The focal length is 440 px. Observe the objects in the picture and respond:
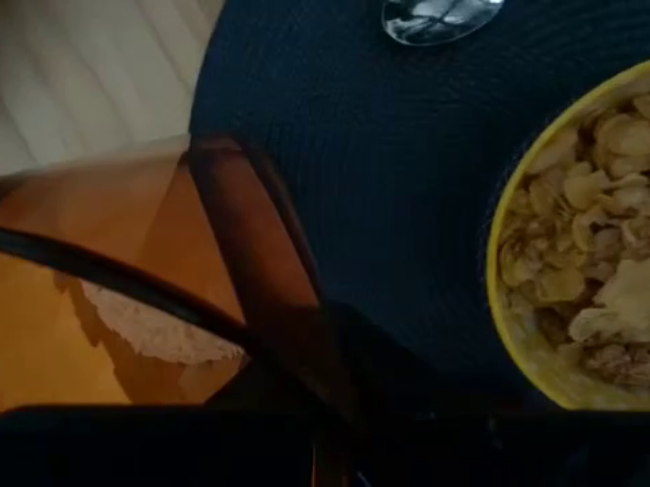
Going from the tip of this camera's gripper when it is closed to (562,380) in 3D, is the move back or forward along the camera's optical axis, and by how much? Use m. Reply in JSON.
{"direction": "forward", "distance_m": 0.040}

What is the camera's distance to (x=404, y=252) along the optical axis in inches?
7.84

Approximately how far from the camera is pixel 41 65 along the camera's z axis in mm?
205

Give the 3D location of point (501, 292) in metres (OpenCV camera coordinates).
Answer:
(0.058, 0.017, 0.151)

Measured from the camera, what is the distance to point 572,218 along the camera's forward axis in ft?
0.506

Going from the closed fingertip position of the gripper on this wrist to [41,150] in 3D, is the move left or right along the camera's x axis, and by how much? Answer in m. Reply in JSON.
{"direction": "left", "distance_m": 0.147}

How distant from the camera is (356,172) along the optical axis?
19.4 cm

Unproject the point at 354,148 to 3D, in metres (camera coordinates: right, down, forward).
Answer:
(0.012, -0.041, 0.192)

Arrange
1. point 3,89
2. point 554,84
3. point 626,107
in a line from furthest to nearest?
point 3,89, point 554,84, point 626,107

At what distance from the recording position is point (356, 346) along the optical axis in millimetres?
79

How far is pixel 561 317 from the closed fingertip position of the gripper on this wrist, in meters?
0.096

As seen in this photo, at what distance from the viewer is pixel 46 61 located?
8.03 inches

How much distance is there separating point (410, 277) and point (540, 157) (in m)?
0.074

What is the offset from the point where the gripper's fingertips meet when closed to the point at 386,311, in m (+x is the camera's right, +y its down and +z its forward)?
(0.027, 0.012, 0.096)

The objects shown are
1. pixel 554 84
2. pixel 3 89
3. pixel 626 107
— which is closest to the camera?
pixel 626 107

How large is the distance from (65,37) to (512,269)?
22.4 cm

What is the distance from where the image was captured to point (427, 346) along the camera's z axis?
0.207 metres

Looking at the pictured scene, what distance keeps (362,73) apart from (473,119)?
50mm

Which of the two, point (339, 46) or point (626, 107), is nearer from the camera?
point (626, 107)

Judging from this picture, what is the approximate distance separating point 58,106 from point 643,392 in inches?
10.82

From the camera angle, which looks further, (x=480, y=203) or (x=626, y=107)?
(x=480, y=203)

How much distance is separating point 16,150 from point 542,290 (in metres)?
0.251

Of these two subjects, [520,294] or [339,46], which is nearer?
[520,294]

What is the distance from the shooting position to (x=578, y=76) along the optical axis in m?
0.179

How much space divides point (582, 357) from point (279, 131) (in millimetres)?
147

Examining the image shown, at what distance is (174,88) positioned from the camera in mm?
200

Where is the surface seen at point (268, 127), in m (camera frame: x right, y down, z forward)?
(-0.025, -0.052, 0.195)
